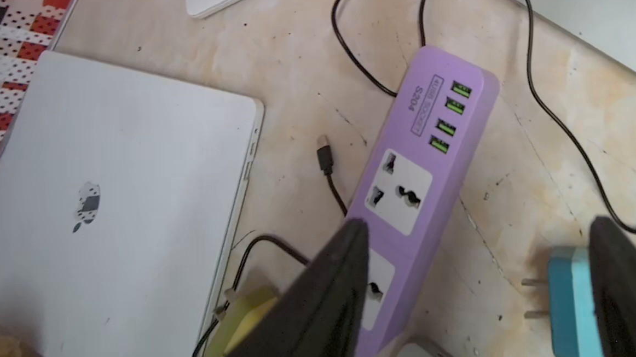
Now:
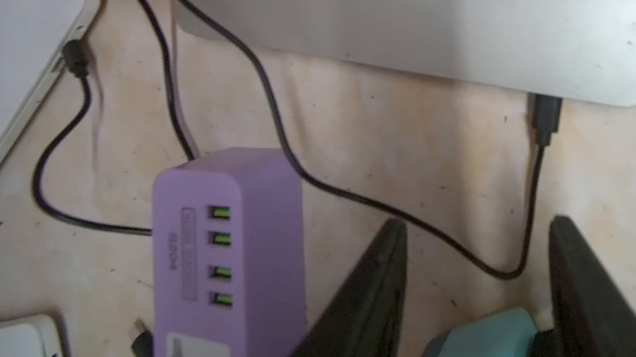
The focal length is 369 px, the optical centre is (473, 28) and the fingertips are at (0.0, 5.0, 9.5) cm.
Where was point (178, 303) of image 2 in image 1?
[404, 132]
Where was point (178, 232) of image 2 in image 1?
[425, 88]
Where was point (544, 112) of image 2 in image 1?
out of view
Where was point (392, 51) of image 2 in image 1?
[616, 45]
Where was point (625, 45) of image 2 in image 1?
out of view
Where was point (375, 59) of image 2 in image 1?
[599, 45]
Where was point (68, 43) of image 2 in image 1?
out of view
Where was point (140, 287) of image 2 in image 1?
[336, 114]
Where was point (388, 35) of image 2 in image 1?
[618, 34]
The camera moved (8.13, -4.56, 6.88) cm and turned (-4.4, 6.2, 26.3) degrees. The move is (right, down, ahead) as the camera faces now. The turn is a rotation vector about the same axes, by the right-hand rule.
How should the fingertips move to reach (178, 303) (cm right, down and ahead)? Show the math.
In image 1: (404, 132)
Lens distortion: small
Without the rotation = (404, 132) rotated by (4.4, -6.2, -26.3) degrees = (412, 133)
Shift in x = 412 - 178 = 234 px
Pixels from centre = 412 - 473 = -61 px
Depth = (focal length * move right - pixels from centre * move ahead) / shift = (369 * 8.13 - (-61) * 6.88) / 234 = (2999.97 - (-419.68)) / 234 = 3419.65 / 234 = 14.6 cm
Right of the camera ≈ -11.7 cm
Down from the camera ≈ 10.2 cm
Offset = (right, down, depth) - fingertips = (-11.7, 10.2, 14.6) - (0.0, 5.0, 9.5) = (-11.7, 5.2, 5.1) cm
Is that point where the fingertips would close? no
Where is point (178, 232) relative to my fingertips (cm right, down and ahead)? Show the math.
In image 1: (425, 88)
Lens distortion: small
Without the rotation = (425, 88) rotated by (4.4, -6.2, -26.3) degrees = (411, 85)
Shift in x = 411 - 178 = 233 px
Pixels from centre = 411 - 473 = -62 px
Depth = (focal length * move right - pixels from centre * move ahead) / shift = (369 * 8.13 - (-62) * 6.88) / 233 = (2999.97 - (-426.56)) / 233 = 3426.53 / 233 = 14.7 cm
Right of the camera ≈ -11.8 cm
Down from the camera ≈ 7.6 cm
Offset = (right, down, depth) - fingertips = (-11.8, 7.6, 14.7) - (0.0, 5.0, 9.5) = (-11.8, 2.6, 5.2) cm
Is that point where the fingertips would close? no
